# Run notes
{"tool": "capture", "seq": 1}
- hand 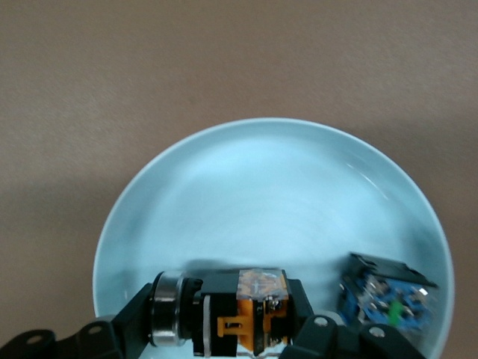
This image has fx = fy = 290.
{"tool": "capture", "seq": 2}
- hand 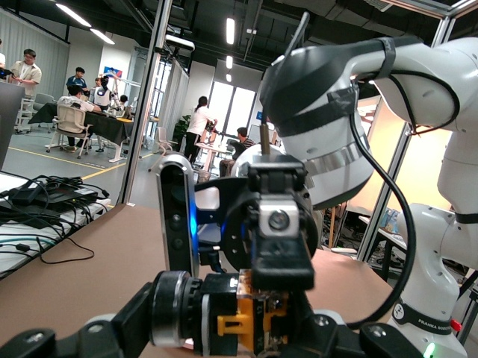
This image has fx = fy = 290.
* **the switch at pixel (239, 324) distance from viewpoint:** 0.13 metres
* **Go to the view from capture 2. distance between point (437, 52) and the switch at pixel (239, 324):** 0.47 metres
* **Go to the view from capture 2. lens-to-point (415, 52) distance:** 0.40 metres
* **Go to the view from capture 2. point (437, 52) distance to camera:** 0.41 metres
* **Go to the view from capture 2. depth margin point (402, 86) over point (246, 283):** 0.29 metres
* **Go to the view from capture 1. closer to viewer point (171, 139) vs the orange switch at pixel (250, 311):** the orange switch at pixel (250, 311)
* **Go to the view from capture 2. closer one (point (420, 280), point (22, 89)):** point (420, 280)
